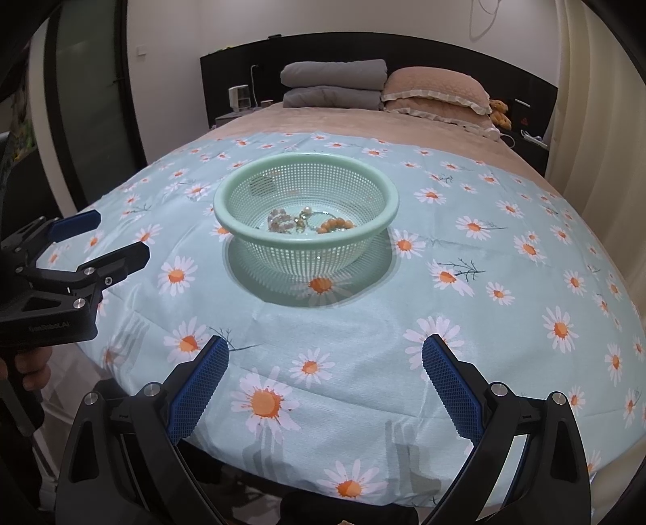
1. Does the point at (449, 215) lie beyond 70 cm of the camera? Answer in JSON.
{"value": false}
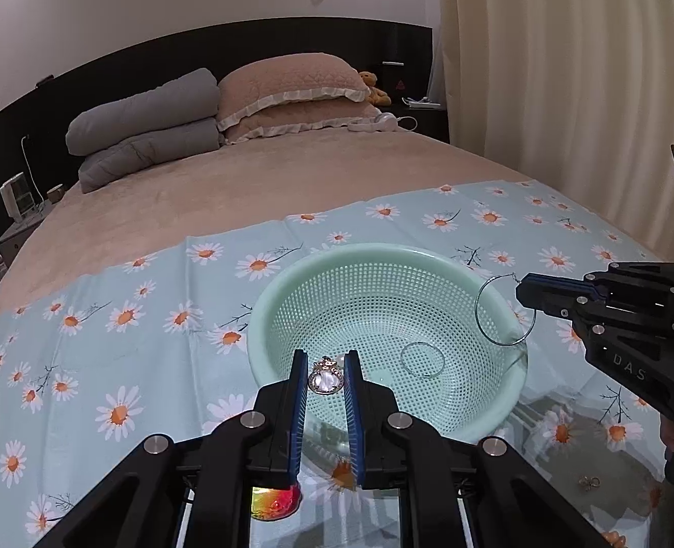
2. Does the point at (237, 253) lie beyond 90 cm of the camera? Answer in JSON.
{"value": false}
